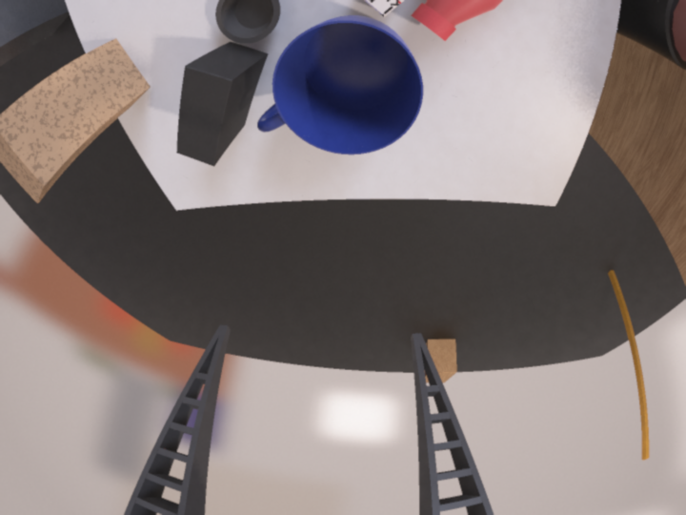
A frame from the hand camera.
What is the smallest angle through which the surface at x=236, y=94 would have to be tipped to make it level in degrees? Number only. 90
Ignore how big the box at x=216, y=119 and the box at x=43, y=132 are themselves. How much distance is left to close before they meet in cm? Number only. 8.2
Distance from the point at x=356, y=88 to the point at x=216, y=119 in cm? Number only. 11.5
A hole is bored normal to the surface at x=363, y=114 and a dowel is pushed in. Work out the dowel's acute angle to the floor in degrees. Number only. 4
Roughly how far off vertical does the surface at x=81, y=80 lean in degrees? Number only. 0
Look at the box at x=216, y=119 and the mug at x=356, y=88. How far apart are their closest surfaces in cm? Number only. 2.1
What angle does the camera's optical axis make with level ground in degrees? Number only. 35
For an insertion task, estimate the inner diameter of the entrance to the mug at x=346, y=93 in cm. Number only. 8.8
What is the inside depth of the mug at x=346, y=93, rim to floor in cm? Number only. 6.9
